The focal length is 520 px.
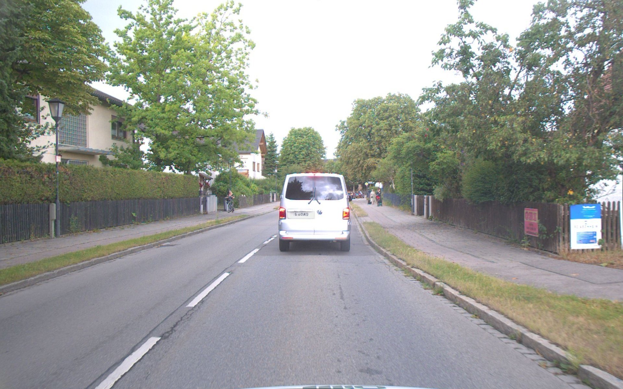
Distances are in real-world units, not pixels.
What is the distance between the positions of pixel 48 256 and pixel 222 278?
592cm

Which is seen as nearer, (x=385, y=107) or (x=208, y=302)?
(x=208, y=302)

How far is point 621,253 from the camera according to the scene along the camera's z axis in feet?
32.2

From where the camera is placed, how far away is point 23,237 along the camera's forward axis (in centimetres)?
1488

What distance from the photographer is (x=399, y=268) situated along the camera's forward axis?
1040 centimetres

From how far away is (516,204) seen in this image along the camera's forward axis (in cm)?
1318

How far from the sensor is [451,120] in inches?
479

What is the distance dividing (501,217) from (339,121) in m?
54.6

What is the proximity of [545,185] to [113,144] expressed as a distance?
26229 millimetres

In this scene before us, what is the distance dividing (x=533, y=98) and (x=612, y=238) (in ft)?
10.7

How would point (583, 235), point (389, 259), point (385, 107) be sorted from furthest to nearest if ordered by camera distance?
1. point (385, 107)
2. point (389, 259)
3. point (583, 235)

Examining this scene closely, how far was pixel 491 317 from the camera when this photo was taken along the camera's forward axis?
6233mm

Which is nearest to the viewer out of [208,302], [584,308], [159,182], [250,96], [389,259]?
[584,308]

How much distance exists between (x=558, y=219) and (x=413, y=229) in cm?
736

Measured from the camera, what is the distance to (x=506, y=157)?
42.1ft

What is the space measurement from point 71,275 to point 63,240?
6062 mm

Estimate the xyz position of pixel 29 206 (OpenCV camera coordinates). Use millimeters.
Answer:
(-8428, 438, 15389)

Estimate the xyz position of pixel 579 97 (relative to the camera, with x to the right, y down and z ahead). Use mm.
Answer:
(5253, -1784, 10465)

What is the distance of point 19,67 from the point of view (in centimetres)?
1950

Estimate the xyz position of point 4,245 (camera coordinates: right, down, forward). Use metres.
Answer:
(-8.41, 1.40, 14.10)

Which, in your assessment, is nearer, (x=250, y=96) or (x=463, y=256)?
(x=463, y=256)

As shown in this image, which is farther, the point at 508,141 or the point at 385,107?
the point at 385,107

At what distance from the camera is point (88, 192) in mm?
18557
